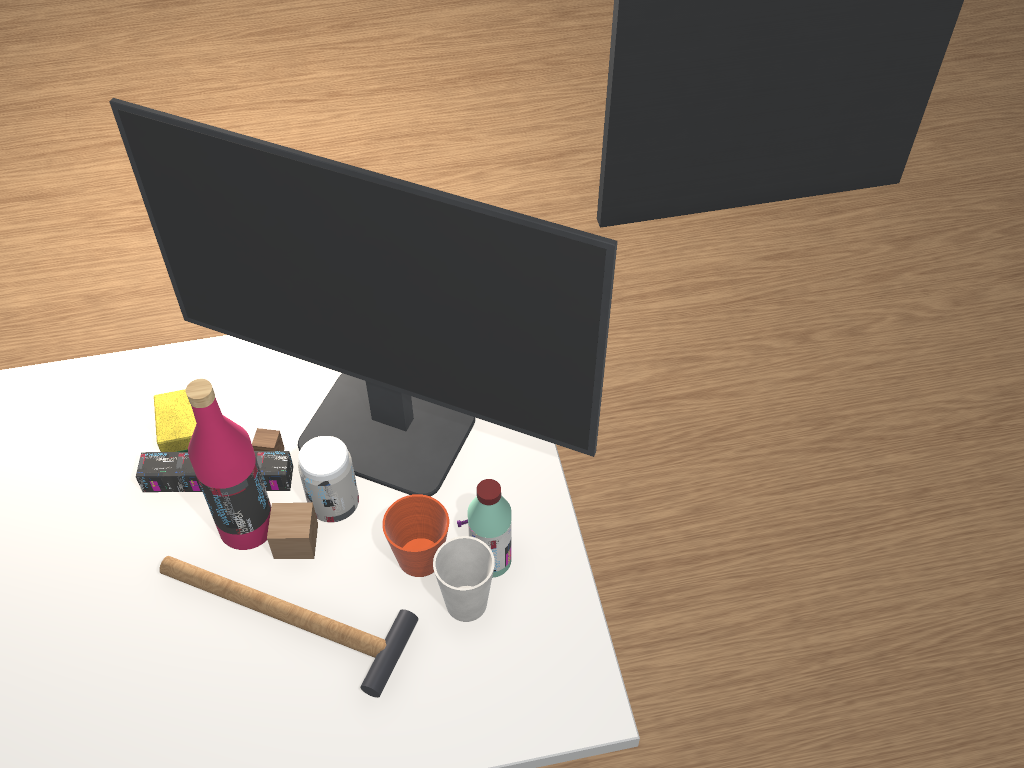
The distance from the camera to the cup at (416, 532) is 151 cm.
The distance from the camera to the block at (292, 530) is 147 cm.
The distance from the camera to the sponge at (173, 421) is 160 cm.
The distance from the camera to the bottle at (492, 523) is 139 cm.
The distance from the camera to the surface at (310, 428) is 162 cm.
